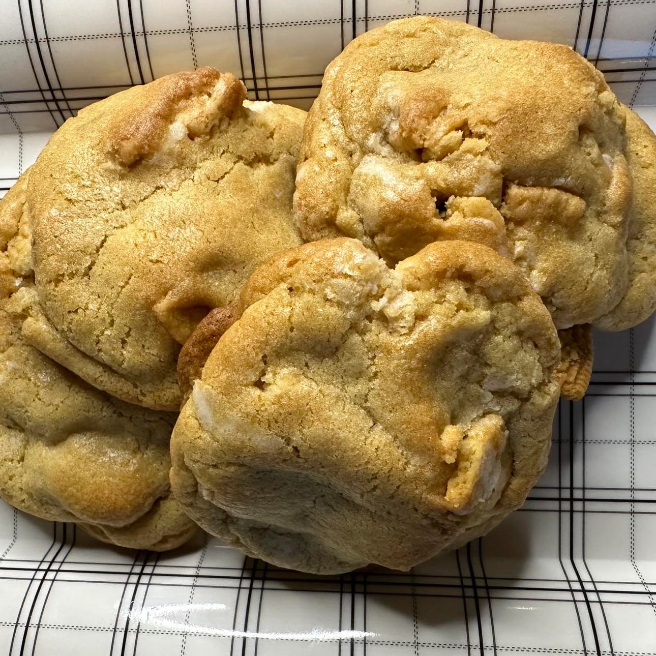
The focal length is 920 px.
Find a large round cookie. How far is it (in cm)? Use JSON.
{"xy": [368, 406], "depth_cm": 20.6}
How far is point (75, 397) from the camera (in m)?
0.25
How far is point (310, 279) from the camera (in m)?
0.20
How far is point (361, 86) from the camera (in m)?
0.22
